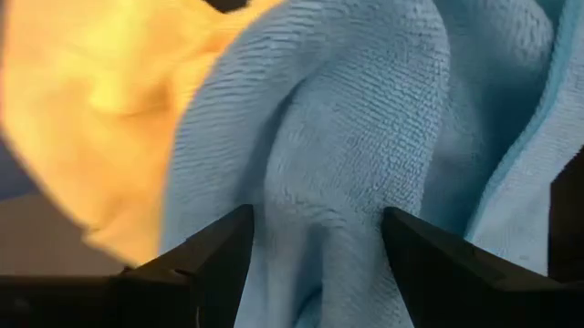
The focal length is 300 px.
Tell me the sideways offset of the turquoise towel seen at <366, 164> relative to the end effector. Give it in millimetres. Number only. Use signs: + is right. 15
